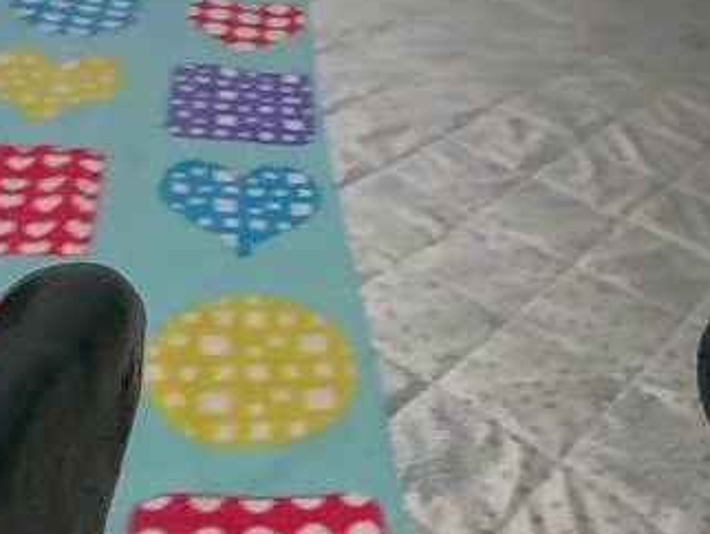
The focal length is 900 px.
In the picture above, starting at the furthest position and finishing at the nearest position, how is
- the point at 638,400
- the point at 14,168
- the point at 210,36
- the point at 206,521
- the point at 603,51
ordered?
1. the point at 603,51
2. the point at 210,36
3. the point at 14,168
4. the point at 638,400
5. the point at 206,521

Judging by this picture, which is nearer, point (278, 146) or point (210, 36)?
point (278, 146)

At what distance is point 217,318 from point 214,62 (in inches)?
14.39

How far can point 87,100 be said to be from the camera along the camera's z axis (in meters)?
0.78

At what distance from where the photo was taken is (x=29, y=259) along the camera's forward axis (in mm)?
610

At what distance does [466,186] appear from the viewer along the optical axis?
77.7 centimetres

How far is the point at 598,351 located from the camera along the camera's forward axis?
2.067 feet

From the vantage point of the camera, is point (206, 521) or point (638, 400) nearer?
point (206, 521)

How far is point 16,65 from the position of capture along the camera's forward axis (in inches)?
31.79

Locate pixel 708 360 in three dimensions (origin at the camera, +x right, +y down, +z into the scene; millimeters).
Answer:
(41, 11, 102)

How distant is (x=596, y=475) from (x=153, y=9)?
0.67 m

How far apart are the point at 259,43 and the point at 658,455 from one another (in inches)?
22.90

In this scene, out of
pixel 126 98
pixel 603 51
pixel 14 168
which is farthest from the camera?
pixel 603 51

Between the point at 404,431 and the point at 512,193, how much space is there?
0.30 m

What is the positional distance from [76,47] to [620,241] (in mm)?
529

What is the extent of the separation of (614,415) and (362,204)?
0.27 meters

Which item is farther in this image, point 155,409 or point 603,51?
point 603,51

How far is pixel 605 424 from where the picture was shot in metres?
0.57

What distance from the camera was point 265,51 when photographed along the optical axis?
2.997 feet

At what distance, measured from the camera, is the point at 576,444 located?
55.8 cm

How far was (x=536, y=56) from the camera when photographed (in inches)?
40.13

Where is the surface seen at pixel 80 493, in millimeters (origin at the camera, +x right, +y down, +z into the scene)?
(-25, 21, 83)

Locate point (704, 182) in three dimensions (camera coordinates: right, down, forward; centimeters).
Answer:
(33.3, -8.1, 84.6)
